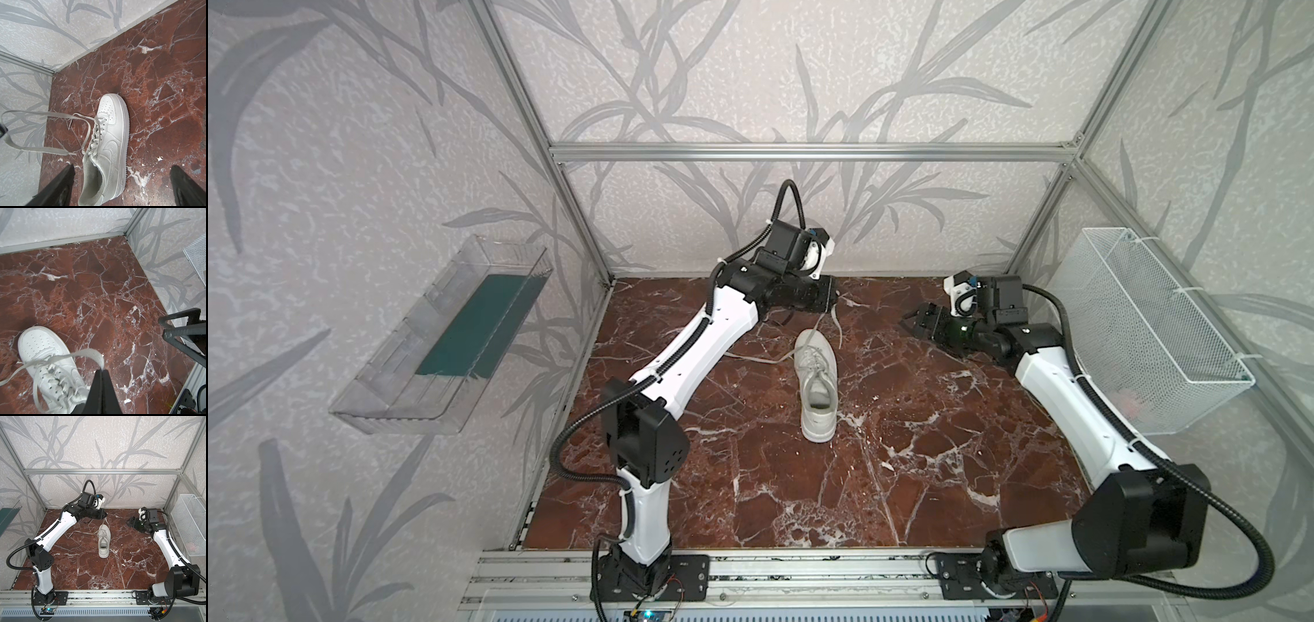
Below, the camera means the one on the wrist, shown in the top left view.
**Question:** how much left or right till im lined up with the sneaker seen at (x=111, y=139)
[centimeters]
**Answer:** Left: 2.1 cm

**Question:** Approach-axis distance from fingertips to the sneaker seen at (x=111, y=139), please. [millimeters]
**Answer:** Around 179 mm

